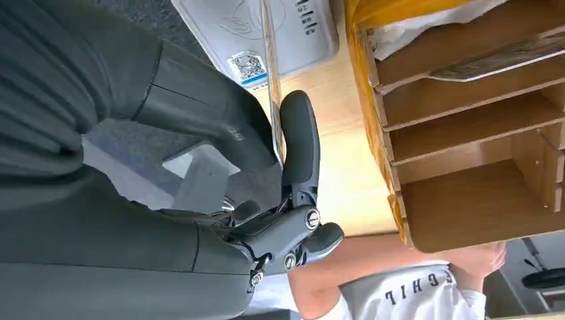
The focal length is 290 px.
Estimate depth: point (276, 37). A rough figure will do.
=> I'd estimate 19 centimetres.
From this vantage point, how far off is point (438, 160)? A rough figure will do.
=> The camera is 24 centimetres from point (438, 160).
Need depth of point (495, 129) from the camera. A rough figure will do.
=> 18 centimetres or so.
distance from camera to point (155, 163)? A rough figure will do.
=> 156 centimetres from the camera.
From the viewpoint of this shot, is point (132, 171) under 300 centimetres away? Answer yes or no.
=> yes
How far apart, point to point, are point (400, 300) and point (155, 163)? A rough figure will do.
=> Close to 134 centimetres.
